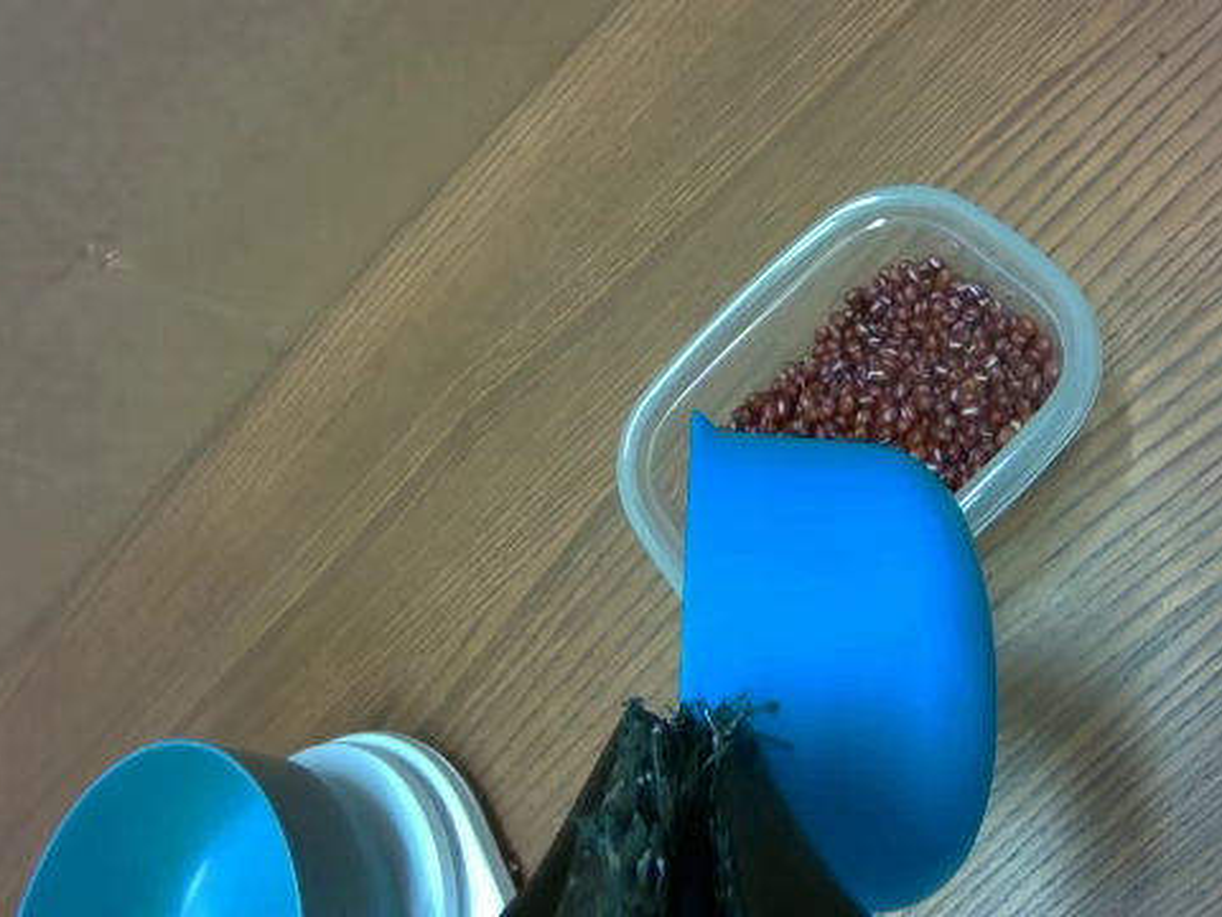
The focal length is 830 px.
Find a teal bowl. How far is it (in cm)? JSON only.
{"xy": [207, 831], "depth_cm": 36.1}
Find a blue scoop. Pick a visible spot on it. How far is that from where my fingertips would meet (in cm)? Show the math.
Where the fingertips would meet: pixel (703, 757), depth ≈ 9.5 cm
Blue scoop: pixel (833, 576), depth ≈ 11.4 cm
Ahead = object depth - fingertip depth = 11.4 - 9.5 = 1.9 cm
Right of the fingertips ≈ 1.8 cm
Down from the fingertips ≈ -1.8 cm
Straight-line distance = √(ahead² + right² + down²) = √(1.9² + 1.8² + (-1.8)²) = 3.2 cm
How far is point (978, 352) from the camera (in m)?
0.284
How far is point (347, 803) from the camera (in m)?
0.333
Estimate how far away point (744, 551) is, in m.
0.116
